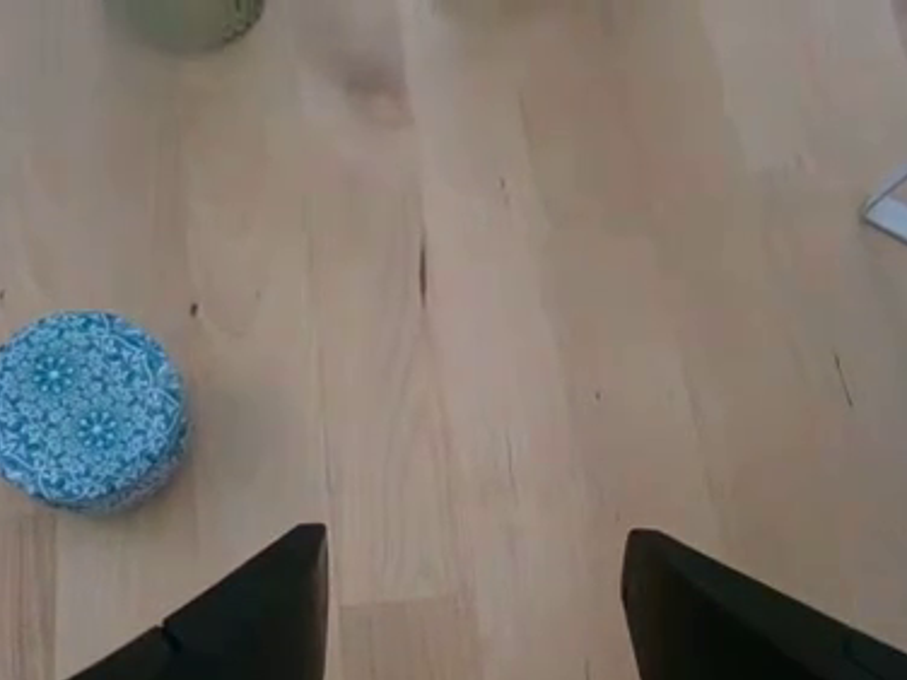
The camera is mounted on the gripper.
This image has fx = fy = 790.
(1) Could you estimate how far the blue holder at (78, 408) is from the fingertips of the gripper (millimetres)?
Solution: Distance from the claw tips to the blue holder at (78, 408) is estimated at 172 millimetres.
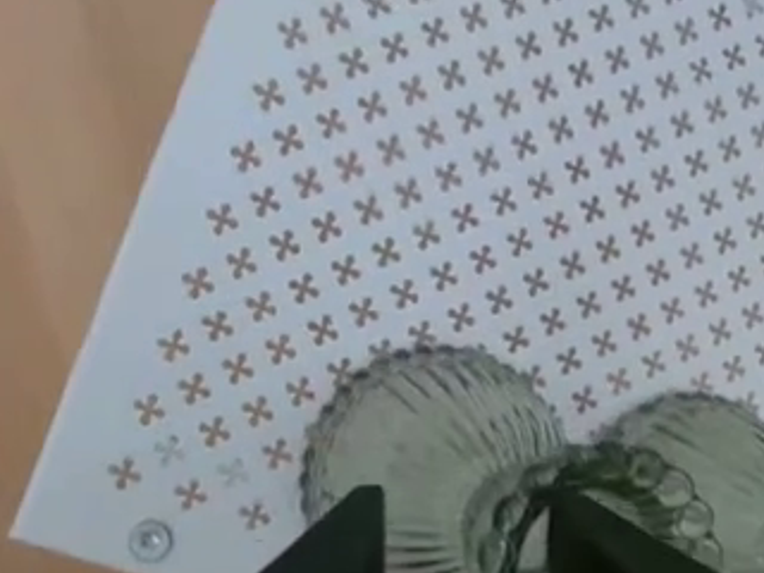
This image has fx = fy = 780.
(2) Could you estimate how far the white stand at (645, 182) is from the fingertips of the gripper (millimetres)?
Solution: Distance from the claw tips to the white stand at (645, 182) is estimated at 136 millimetres.
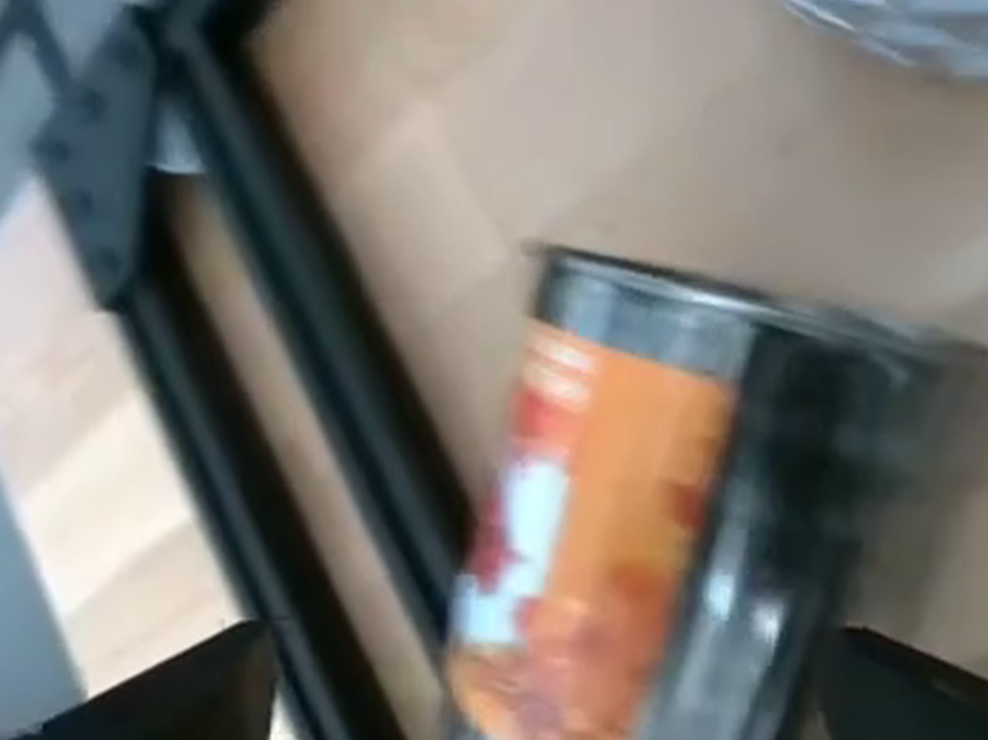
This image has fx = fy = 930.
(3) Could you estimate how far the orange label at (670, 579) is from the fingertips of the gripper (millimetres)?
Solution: Distance from the claw tips to the orange label at (670, 579) is estimated at 29 millimetres.
